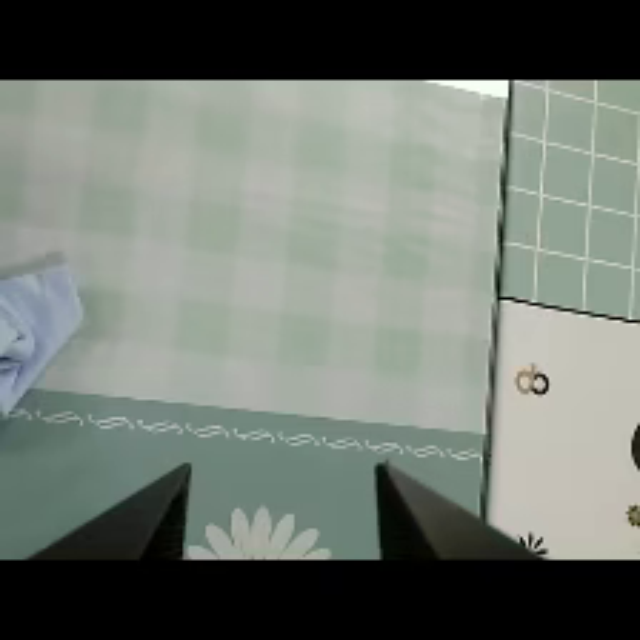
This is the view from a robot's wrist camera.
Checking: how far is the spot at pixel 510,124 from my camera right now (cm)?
57.9 centimetres
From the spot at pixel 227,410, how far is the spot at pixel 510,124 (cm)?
35.5 centimetres
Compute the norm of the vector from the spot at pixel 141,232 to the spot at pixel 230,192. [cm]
7.6 centimetres
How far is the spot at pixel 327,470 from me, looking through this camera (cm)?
50.4 centimetres
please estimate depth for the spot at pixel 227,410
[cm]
49.3 centimetres
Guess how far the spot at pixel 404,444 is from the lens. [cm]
52.1 centimetres
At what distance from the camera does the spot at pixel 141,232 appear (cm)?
49.4 centimetres
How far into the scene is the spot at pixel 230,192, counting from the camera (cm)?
51.2 centimetres
